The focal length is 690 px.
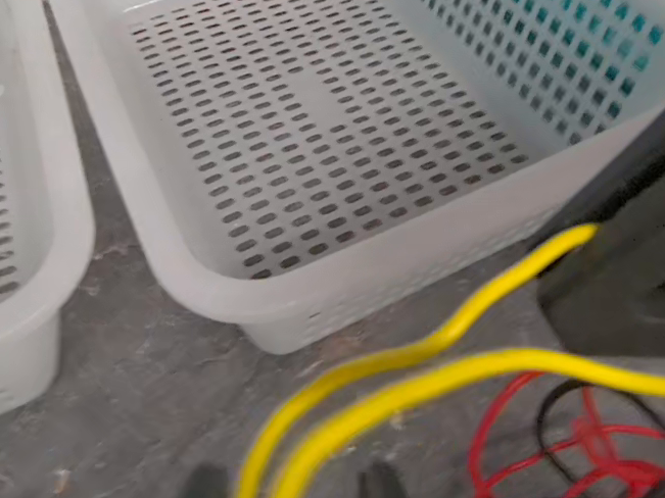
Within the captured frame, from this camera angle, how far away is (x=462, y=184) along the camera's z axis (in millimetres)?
376

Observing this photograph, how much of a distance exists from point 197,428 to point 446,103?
0.225 metres

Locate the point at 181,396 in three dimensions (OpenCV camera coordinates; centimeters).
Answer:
(-6.7, 5.8, 31.2)

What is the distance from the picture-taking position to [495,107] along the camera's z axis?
1.345 ft

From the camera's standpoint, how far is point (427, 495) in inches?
11.56

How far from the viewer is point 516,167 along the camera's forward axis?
1.256ft

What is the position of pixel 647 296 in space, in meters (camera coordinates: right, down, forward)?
(0.051, 0.006, 0.119)

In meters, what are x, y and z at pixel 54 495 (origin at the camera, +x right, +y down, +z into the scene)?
(-0.112, 0.090, 0.288)

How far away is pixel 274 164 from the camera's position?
0.384m

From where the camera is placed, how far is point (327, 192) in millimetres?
374

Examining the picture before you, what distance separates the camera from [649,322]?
0.120 metres

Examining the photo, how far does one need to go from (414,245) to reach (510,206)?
0.037 metres

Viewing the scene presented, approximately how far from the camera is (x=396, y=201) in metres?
0.370

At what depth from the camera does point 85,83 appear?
0.271 meters
